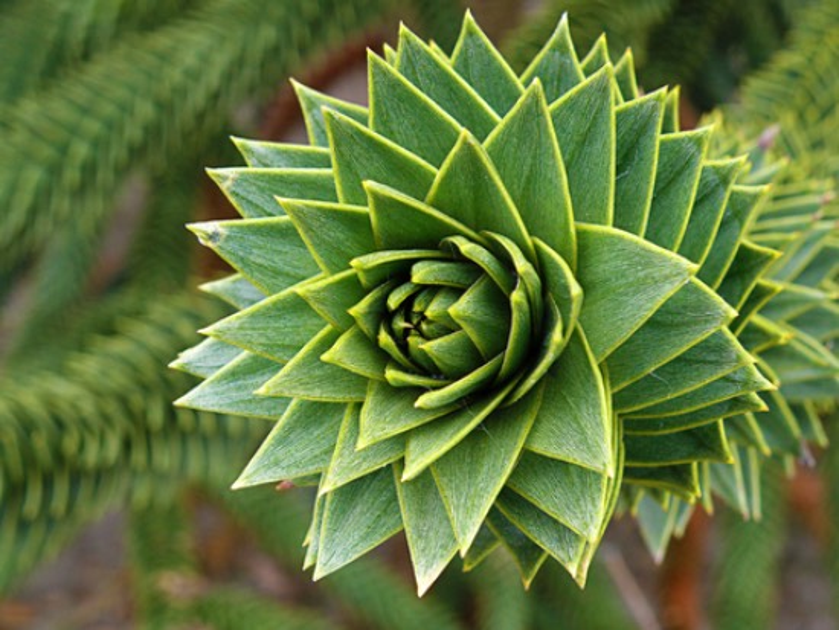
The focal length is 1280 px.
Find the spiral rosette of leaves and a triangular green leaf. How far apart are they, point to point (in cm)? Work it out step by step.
Spiral rosette of leaves: pixel (482, 304), depth: about 20.9 cm
Triangular green leaf: pixel (536, 171), depth: about 20.6 cm
Gap in the image plane: about 2.3 cm
Depth gap = 20.9 - 20.6 = 0.3 cm
Total distance = sqrt(gap in the image plane^2 + depth gap^2) = sqrt(2.3^2 + 0.3^2) = 2.3 cm
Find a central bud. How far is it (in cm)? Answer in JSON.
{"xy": [452, 316], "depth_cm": 20.3}
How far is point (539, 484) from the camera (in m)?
0.208
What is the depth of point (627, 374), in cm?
20.9
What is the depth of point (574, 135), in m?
0.213
